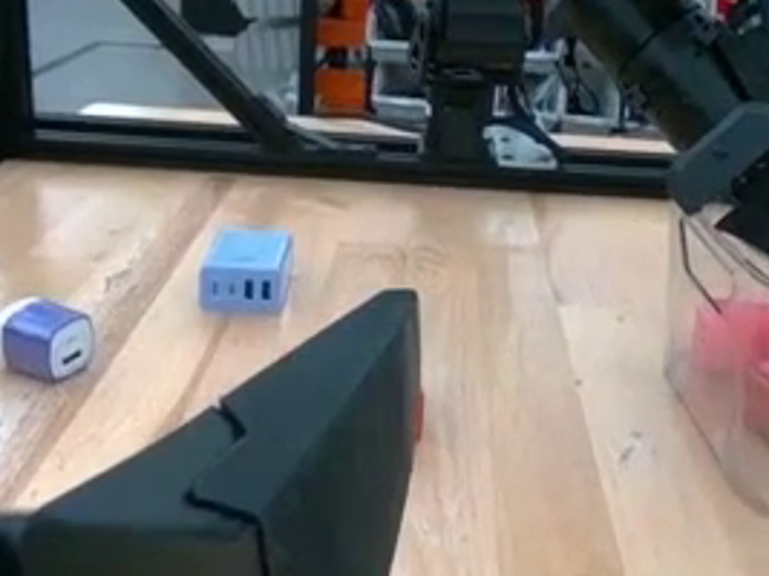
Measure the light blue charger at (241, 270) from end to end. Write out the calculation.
Physical size: about 4.7 cm
Edges: (203, 270), (289, 270)
Size in the image = 289 - 203 = 86 px
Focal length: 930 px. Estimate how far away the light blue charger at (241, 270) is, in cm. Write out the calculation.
Distance from the camera = focal length * physical size / size in the image = 930 * 4.7 / 86 = 50.8 cm
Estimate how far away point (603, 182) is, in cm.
76.8
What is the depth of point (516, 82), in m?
0.740
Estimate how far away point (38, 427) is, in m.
0.404
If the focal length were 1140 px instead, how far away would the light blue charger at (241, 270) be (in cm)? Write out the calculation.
Distance from the camera = focal length * physical size / size in the image = 1140 * 4.7 / 86 = 62.3 cm
